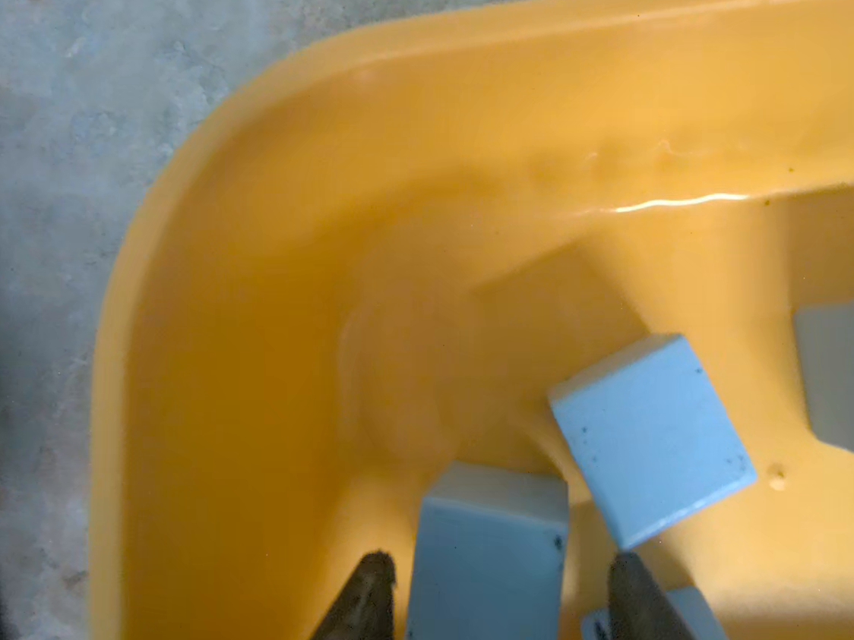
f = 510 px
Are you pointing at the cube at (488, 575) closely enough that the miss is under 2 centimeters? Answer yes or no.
Yes
